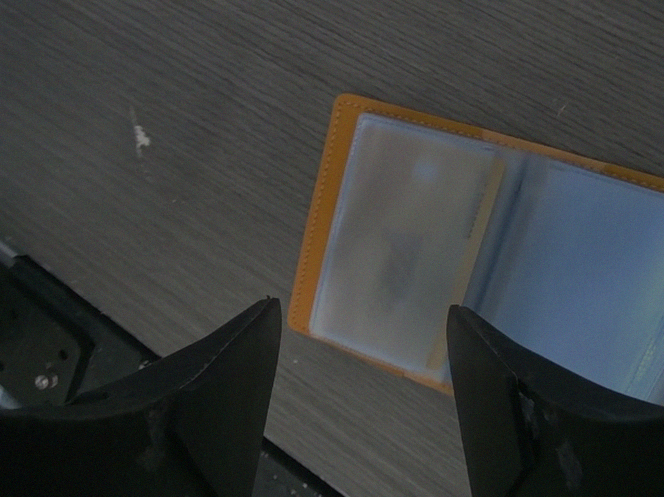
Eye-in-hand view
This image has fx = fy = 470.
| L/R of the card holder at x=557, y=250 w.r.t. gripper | right |
